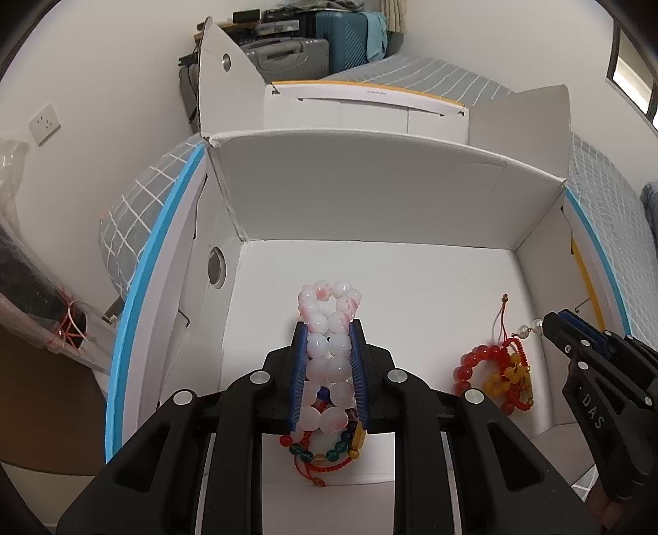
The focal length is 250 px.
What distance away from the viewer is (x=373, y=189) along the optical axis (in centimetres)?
19.7

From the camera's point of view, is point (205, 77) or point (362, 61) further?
point (362, 61)

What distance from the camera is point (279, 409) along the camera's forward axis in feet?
0.213

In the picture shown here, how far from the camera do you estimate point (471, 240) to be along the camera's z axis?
246mm

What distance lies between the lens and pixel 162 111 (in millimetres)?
545

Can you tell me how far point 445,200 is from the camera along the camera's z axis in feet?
0.661

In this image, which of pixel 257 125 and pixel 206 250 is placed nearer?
pixel 206 250

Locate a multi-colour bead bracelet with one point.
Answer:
(325, 452)

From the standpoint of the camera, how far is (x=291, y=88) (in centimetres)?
31.8

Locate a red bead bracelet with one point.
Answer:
(473, 366)

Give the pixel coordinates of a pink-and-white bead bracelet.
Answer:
(329, 354)

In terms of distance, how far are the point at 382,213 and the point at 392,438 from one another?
0.190m

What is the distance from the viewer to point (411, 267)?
240 mm

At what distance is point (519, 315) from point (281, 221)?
267mm

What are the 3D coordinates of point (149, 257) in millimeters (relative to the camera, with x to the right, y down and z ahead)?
(-87, -7, 102)

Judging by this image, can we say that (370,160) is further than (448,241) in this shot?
No

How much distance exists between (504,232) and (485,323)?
0.347 ft

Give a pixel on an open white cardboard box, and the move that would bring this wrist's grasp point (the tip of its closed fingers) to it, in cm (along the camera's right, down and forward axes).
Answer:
(370, 197), offset (3.6, -9.6, 7.3)

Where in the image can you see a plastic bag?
(24, 288)

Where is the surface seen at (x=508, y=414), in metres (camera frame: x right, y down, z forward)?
(0.160, 0.127, 0.154)

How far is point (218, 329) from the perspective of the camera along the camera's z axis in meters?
0.190

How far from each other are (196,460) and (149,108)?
863mm
